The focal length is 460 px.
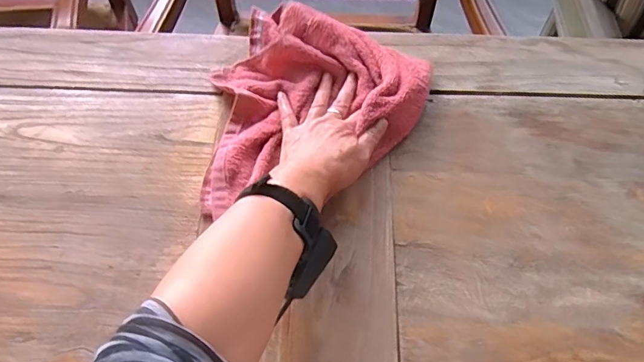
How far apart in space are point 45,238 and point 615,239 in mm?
634

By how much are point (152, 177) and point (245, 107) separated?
0.450ft

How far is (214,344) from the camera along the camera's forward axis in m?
0.291

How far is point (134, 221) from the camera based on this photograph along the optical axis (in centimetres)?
52.1

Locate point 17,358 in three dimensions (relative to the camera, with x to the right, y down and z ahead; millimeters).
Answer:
(-289, 168, 449)

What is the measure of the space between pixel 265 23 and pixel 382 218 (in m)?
0.317

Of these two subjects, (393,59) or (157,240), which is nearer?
(157,240)

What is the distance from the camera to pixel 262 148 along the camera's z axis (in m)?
0.552

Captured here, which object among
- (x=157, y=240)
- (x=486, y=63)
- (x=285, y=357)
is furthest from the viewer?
(x=486, y=63)

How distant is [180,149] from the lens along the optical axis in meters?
0.571

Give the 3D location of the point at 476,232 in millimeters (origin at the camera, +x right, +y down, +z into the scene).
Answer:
(170, 57, 509)

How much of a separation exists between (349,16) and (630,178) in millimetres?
918

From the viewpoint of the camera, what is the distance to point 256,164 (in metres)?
0.544

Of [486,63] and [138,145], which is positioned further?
[486,63]

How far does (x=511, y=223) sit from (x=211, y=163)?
35.2 cm

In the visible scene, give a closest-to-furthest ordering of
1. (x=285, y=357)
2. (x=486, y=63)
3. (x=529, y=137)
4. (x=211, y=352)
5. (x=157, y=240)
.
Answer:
(x=211, y=352), (x=285, y=357), (x=157, y=240), (x=529, y=137), (x=486, y=63)

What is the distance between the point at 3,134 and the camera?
0.582m

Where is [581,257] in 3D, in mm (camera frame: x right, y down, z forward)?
(284, 83, 501)

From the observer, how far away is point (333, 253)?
0.487 metres

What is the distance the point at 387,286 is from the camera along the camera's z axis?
480 millimetres

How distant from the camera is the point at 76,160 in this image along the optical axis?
567 mm

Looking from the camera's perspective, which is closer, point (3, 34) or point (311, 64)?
point (311, 64)

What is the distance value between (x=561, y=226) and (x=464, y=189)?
113 mm
